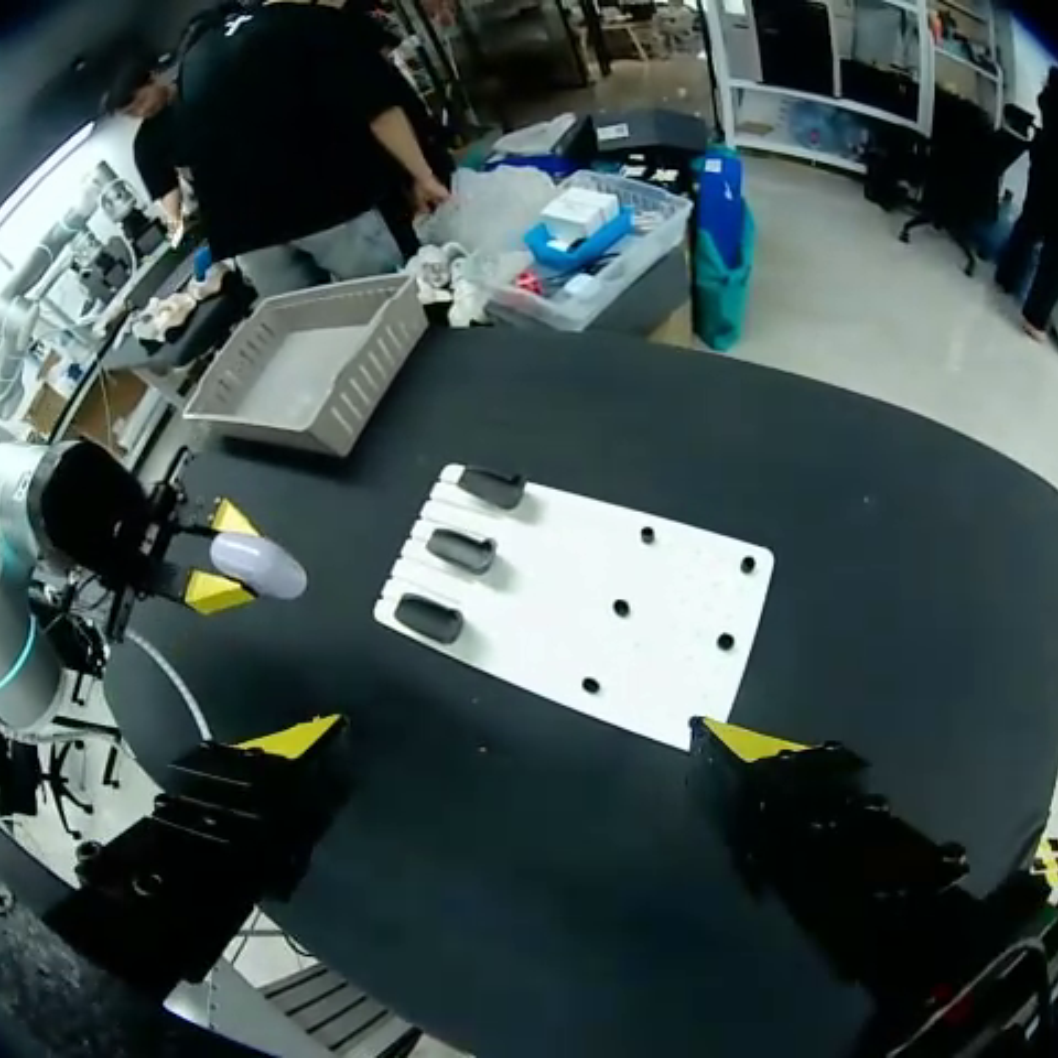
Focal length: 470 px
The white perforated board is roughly 16 centimetres across.
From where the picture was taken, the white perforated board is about 35 centimetres away.
